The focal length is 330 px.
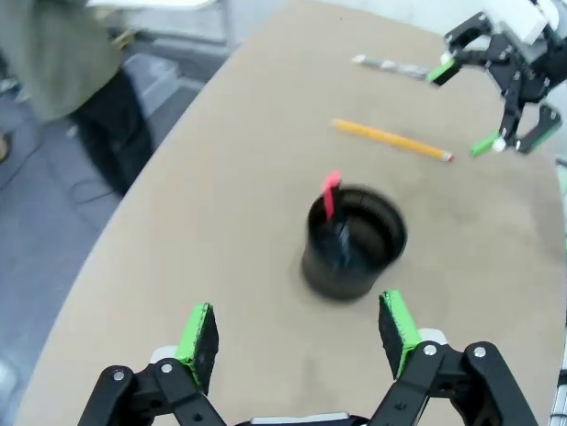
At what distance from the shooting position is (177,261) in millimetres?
344

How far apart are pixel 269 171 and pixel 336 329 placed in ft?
0.655

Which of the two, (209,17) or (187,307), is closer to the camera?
(187,307)

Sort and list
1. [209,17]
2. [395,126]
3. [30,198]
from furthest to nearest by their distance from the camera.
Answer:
[209,17] > [30,198] > [395,126]

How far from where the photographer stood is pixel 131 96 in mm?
897

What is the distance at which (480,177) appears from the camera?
15.99 inches

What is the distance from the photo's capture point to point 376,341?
12.07 inches

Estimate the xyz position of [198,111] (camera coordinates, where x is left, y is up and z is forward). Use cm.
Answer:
(12.1, 14.4, 44.8)

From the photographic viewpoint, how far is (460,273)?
340 millimetres

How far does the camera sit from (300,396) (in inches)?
11.11

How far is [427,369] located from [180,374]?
74 millimetres

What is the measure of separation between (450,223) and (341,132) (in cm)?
18.6

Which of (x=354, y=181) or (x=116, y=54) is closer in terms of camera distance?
(x=354, y=181)

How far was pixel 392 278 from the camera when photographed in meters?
0.338

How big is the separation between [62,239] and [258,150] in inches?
52.19

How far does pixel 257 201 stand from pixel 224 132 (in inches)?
4.61

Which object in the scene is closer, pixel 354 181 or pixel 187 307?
pixel 187 307

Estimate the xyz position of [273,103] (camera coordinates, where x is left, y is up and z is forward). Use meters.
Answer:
(0.014, 0.156, 0.458)

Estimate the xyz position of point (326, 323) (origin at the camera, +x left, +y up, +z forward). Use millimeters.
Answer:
(-43, -109, 316)

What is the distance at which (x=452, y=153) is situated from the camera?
0.425m

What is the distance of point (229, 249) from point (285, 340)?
0.113 metres

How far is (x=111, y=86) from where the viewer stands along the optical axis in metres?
0.804

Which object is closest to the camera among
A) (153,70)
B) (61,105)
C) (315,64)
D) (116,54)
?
(315,64)
